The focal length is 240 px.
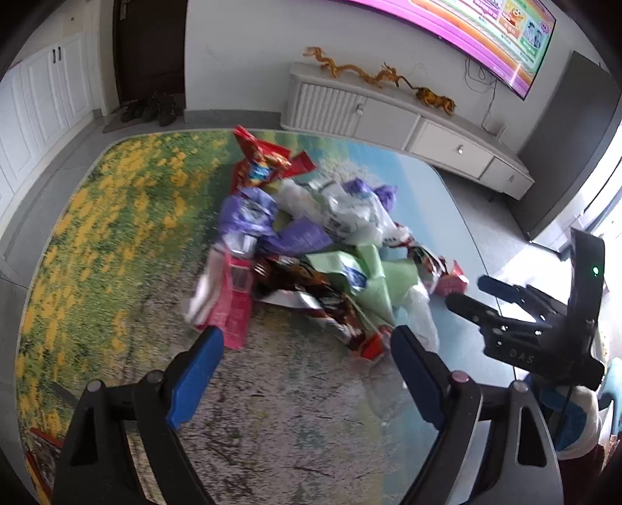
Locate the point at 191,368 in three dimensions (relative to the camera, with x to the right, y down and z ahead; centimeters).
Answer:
(-4.4, 4.0, 7.6)

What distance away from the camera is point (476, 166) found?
1.119m

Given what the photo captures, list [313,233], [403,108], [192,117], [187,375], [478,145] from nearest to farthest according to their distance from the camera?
1. [187,375]
2. [313,233]
3. [403,108]
4. [478,145]
5. [192,117]

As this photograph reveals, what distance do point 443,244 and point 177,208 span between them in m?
0.317

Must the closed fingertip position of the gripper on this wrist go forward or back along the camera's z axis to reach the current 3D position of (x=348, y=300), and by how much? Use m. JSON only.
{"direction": "forward", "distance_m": 0.046}

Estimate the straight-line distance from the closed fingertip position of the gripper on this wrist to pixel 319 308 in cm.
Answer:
2.5

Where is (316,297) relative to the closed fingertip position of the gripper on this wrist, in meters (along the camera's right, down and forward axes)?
(0.007, -0.008, 0.045)

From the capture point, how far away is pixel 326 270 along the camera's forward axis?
15.8cm

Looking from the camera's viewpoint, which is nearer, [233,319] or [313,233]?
[233,319]

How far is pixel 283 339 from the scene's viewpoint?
0.578 feet

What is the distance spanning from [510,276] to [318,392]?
1.421 metres

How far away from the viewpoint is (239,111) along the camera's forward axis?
1137mm

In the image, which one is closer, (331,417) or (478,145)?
(331,417)

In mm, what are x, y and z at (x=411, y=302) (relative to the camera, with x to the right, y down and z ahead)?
(82, 33, 175)

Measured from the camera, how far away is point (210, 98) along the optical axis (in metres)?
1.048

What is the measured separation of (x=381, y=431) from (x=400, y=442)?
0.023 meters

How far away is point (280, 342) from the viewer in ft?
0.572

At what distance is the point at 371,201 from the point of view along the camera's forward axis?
196 mm

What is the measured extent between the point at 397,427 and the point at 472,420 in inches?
5.46

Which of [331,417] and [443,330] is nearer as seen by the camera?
[331,417]

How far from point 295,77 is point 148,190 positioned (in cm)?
87.8

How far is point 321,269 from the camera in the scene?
0.158 meters

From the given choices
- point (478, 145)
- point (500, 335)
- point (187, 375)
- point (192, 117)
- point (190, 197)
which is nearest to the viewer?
point (187, 375)

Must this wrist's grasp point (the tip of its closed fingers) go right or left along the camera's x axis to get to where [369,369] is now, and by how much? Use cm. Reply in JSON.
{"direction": "right", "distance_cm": 4.9}

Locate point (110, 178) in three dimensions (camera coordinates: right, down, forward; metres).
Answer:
(-0.274, -0.116, 0.231)

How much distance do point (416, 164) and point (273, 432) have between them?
0.427 metres

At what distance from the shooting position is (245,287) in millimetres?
176
